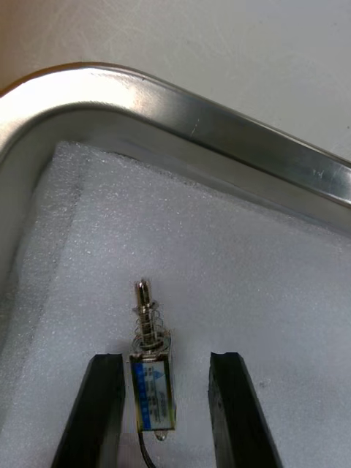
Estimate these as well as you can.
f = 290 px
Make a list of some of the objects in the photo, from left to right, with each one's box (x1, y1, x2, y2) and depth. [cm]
1. white foam sheet: [0, 143, 351, 468], 11.2 cm
2. stainless steel tray: [0, 64, 351, 286], 7.6 cm
3. small metal solenoid: [129, 279, 176, 440], 10.2 cm

